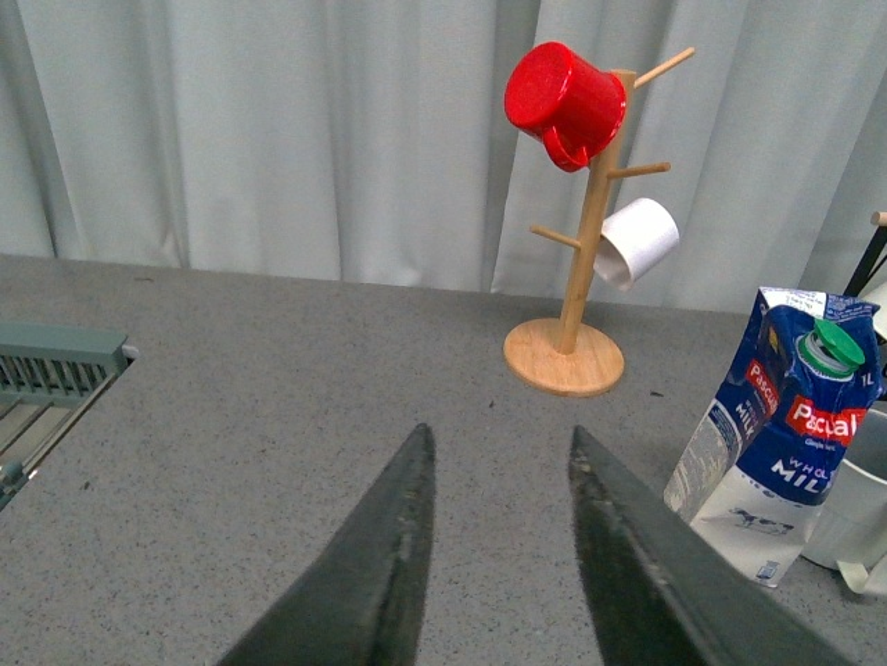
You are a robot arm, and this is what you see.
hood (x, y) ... Hood not visible.
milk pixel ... column 783, row 430
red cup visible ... Yes.
